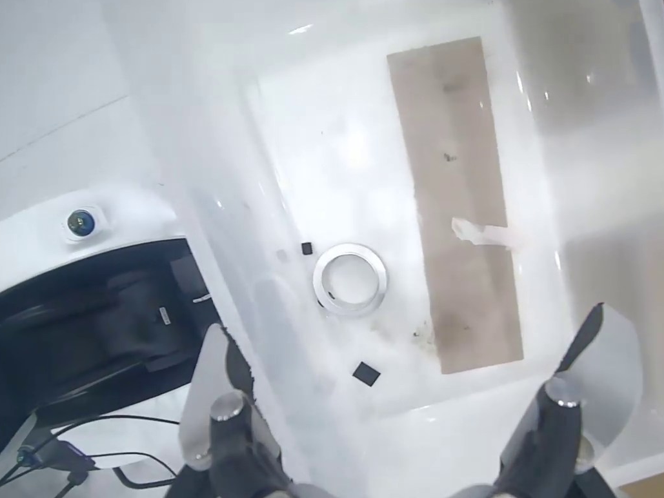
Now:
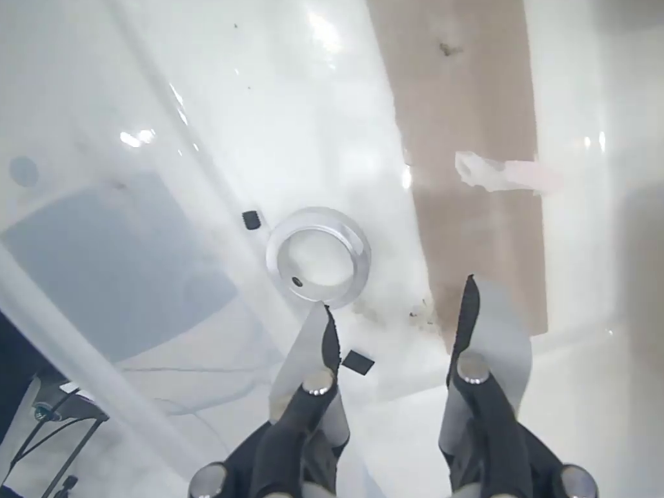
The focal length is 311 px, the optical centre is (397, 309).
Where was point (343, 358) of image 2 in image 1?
[354, 369]
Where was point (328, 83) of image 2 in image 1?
[373, 169]
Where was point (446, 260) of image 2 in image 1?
[443, 291]
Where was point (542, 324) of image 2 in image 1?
[519, 352]
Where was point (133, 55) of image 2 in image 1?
[254, 140]
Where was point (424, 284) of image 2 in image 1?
[426, 310]
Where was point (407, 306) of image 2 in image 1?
[412, 327]
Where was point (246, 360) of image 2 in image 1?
[274, 365]
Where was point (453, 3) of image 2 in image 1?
[452, 131]
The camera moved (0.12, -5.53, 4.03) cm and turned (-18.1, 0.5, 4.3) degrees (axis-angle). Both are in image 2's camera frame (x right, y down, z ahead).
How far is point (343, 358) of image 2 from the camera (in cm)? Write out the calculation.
In image 1: (354, 369)
Lens distortion: small
Corrected for the turn = (354, 369) rotated by (18.1, -0.5, -4.3) degrees = (353, 273)
Shift in y = 273 - 358 = -85 px
Pixels from centre = 273 - 309 = -36 px
Depth = (focal length × move down - pixels from centre × move ahead) / shift = (311 × (-5.53) - (-36) × 4.03) / (-85) = (-1719.83 - (-145.08)) / (-85) = -1574.75 / (-85) = 18.5 cm
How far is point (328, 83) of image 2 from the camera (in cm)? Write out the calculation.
In image 1: (373, 169)
Lens distortion: too large to triangulate
Depth ≈ 12.1 cm
